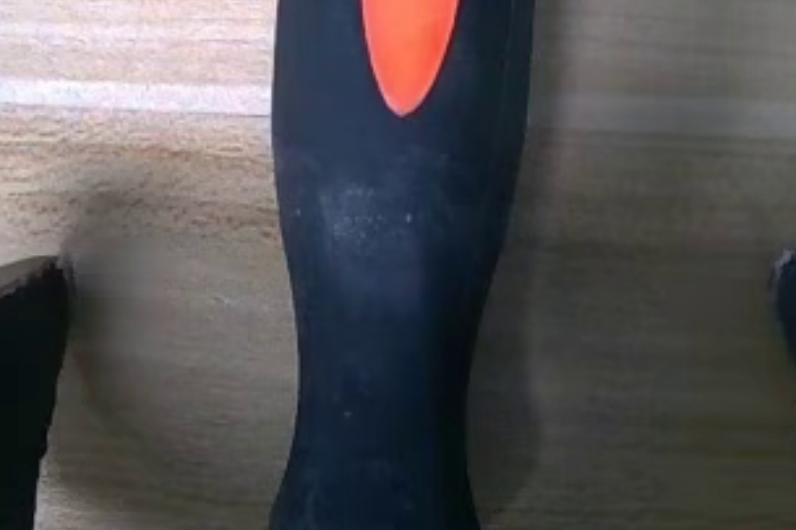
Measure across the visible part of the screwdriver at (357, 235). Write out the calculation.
Physical size ~ 2.0 cm
Endpoints: (279, 230), (501, 245)
Apparent size = sqrt((501 - 279)**2 + (245 - 230)**2) = 223 px
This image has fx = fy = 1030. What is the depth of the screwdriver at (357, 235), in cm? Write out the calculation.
Depth = focal length * physical size / apparent size = 1030 * 2.0 / 223 = 9.2 cm
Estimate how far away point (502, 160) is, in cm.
9.0
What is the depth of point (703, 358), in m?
0.101
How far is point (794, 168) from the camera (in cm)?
10.4
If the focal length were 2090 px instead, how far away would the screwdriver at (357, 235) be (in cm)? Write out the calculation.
Depth = focal length * physical size / apparent size = 2090 * 2.0 / 223 = 18.7 cm
